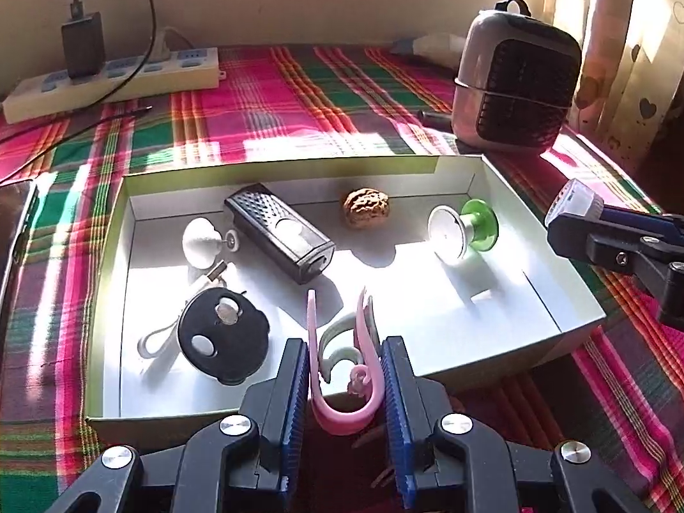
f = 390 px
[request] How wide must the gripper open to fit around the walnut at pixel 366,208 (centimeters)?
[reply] 2.8 cm
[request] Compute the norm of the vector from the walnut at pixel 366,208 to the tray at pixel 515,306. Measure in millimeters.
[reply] 107 mm
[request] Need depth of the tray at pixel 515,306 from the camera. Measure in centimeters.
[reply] 21.8 cm
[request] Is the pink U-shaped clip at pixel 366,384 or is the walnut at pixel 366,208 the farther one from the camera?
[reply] the walnut
